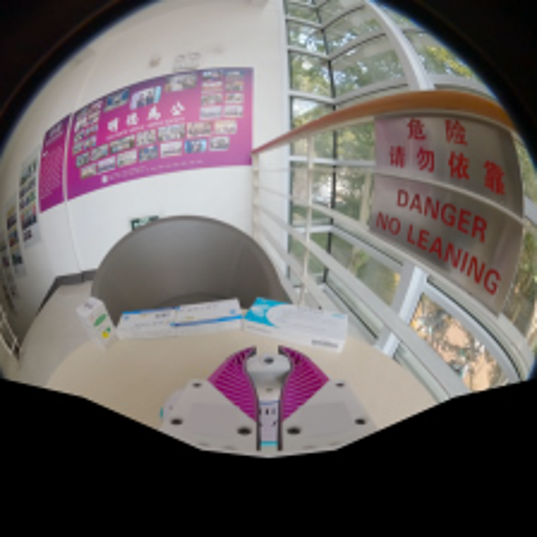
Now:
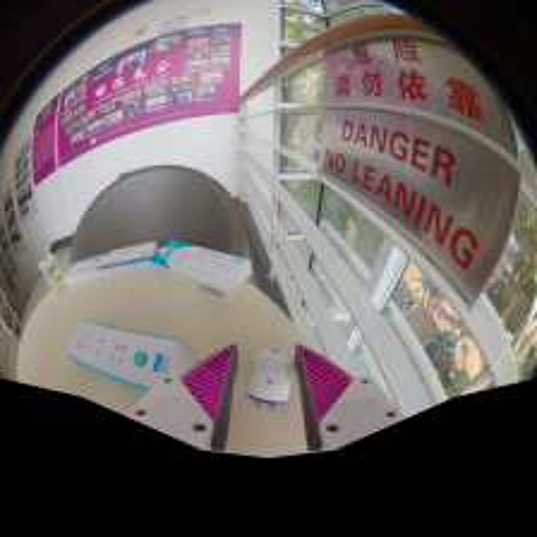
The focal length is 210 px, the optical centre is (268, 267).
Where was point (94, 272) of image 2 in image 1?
[165, 328]
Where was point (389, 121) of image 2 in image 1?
[441, 194]
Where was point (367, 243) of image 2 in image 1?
[378, 289]
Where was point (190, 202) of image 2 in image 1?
[223, 256]
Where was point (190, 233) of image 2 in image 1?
[222, 288]
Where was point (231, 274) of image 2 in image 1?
[338, 328]
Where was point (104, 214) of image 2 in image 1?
[129, 260]
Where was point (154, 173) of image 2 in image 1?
[185, 224]
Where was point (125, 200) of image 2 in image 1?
[153, 248]
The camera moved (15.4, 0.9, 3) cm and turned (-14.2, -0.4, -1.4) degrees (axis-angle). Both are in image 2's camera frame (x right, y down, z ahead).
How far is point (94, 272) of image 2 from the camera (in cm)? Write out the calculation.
Same point in image 1: (165, 328)
Lens distortion: too large to triangulate
Estimated depth ≈ 28.0 cm
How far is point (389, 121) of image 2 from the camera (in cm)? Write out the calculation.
Same point in image 1: (441, 194)
Lens distortion: too large to triangulate
Estimated depth ≈ 18.4 cm
